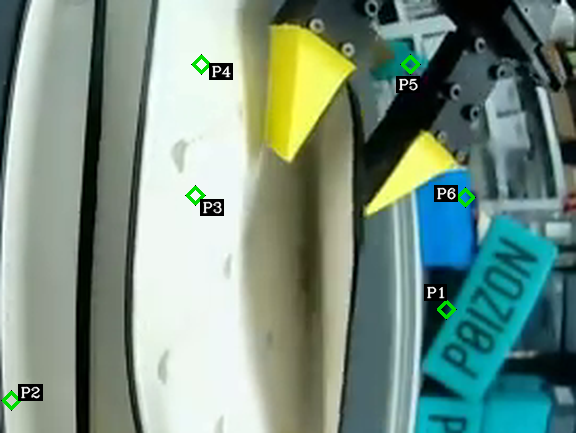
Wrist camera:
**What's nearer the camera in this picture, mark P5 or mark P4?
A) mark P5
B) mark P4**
B

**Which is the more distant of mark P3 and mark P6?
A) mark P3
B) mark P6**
B

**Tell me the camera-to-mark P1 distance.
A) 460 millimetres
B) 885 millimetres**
B

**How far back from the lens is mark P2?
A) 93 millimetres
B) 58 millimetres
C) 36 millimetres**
A

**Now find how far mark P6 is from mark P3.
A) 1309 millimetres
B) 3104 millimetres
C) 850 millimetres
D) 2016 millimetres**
C

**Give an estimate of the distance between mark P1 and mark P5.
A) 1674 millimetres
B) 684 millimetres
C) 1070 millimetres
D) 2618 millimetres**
A

